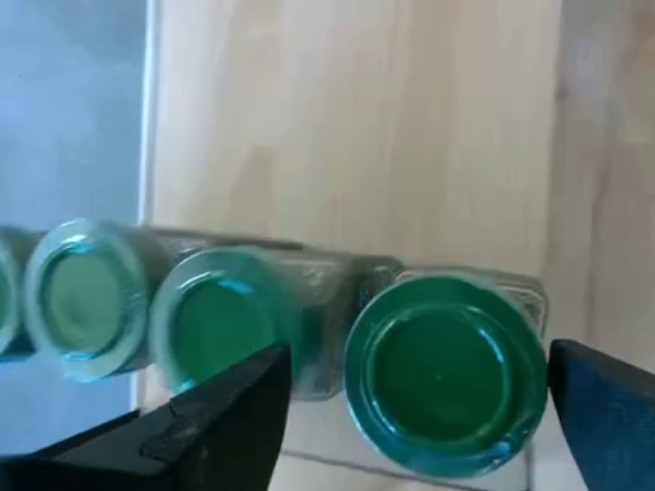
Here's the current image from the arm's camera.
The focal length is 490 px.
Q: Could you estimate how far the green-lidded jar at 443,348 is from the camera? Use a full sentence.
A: From the lens, the green-lidded jar at 443,348 is about 4.0 inches away.
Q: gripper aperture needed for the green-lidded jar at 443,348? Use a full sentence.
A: In reality, the green-lidded jar at 443,348 is 1.6 inches wide.
